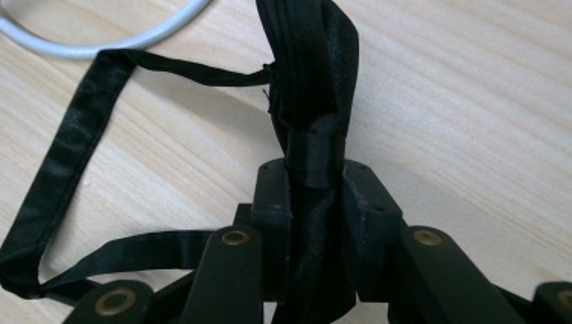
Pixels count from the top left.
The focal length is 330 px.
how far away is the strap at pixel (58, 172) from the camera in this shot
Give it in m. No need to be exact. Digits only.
0.14
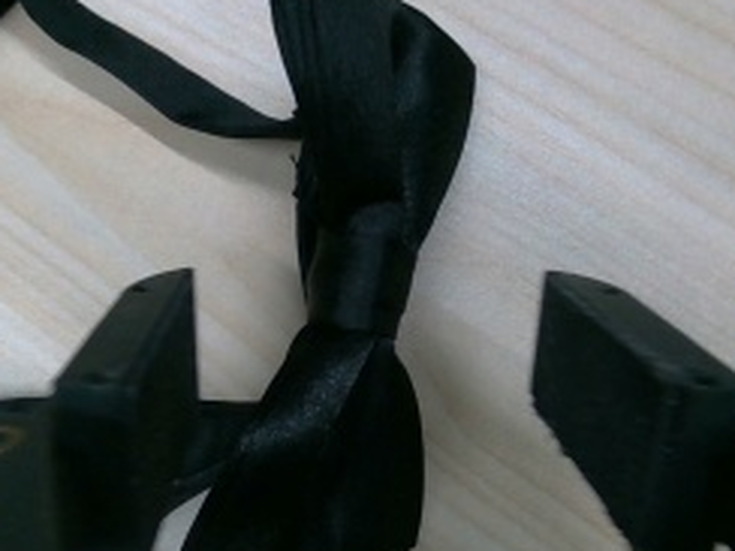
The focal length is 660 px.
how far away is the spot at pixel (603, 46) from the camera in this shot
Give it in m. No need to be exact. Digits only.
0.13
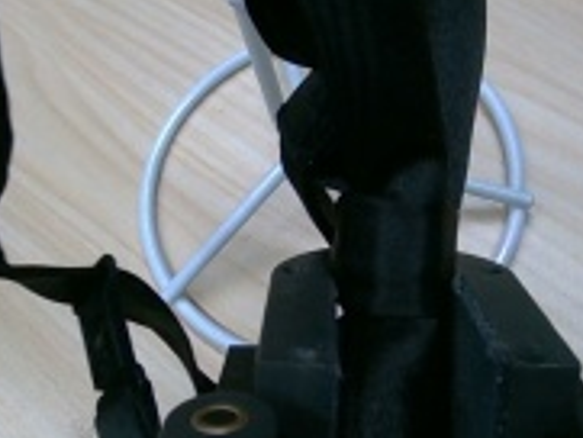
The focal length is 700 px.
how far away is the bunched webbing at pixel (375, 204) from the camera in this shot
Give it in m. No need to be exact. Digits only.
0.09
